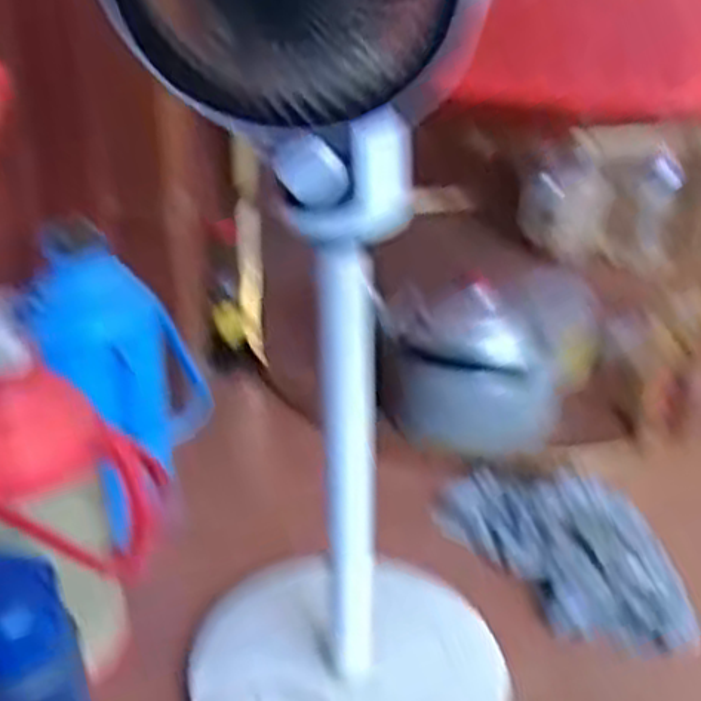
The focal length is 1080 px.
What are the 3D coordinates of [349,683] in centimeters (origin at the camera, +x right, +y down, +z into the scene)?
(-0.2, 30.1, 99.2)

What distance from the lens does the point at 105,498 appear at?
94.3 centimetres

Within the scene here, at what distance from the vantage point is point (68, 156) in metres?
1.155

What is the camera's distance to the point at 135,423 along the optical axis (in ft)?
3.676

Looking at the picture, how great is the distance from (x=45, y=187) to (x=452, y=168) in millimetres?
455

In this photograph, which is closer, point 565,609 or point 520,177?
point 565,609

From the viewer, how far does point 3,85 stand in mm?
1051

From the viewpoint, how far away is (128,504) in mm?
962

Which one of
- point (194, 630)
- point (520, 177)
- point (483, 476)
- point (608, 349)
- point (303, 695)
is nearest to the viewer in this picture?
point (303, 695)

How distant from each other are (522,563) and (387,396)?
0.261 meters

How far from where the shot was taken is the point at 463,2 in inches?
23.14

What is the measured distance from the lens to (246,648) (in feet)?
3.405

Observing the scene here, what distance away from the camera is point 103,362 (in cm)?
107.4

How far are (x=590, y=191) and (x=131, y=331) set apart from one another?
0.971m

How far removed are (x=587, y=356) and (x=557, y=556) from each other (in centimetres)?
37.1

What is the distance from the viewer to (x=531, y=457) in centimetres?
134.1

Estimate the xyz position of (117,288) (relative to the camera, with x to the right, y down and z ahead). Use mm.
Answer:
(-228, -61, 1045)

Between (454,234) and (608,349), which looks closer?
(608,349)

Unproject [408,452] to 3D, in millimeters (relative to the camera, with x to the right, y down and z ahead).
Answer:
(71, 126, 1350)

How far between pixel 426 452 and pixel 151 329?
426 mm

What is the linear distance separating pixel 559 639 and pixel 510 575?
98 millimetres

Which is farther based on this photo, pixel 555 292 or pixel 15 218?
pixel 555 292

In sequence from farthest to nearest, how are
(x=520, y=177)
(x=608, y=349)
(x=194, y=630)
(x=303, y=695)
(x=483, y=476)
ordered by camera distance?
1. (x=520, y=177)
2. (x=608, y=349)
3. (x=483, y=476)
4. (x=194, y=630)
5. (x=303, y=695)
